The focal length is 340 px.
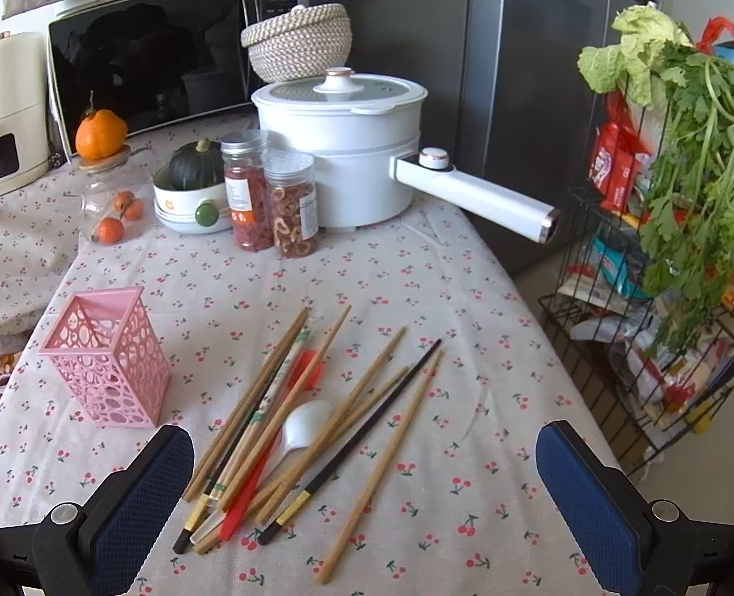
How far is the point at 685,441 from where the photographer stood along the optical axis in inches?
23.89

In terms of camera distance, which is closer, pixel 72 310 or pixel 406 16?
pixel 72 310

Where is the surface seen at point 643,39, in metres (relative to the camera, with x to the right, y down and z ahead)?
(0.263, -0.248, 0.259)

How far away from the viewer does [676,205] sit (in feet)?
0.845

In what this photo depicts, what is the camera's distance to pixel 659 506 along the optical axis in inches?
2.48

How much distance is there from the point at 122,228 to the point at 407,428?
0.503m

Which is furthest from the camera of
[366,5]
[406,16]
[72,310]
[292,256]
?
[366,5]

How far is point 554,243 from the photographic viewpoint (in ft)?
3.500

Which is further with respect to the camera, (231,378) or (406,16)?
(406,16)

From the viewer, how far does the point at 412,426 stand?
0.322 metres

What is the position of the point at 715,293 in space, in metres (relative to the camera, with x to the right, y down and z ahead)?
(0.310, -0.006, 0.261)

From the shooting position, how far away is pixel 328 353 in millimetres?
387

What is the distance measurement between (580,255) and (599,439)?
14.97 inches

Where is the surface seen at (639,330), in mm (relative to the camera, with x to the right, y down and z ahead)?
(329, 38, 411)

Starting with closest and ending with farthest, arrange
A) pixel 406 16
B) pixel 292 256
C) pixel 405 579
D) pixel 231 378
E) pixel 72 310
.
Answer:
pixel 405 579 < pixel 72 310 < pixel 231 378 < pixel 292 256 < pixel 406 16

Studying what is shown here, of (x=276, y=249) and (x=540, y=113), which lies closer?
(x=276, y=249)

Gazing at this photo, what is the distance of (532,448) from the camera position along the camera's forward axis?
0.978 feet

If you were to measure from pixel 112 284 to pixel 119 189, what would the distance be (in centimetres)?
16.3

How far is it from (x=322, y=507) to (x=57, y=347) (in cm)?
23.4

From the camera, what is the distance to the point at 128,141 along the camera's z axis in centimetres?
58.7

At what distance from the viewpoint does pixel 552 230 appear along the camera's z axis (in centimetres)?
40.2

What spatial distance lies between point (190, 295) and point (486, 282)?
35.3 centimetres

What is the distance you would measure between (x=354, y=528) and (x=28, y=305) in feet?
2.400
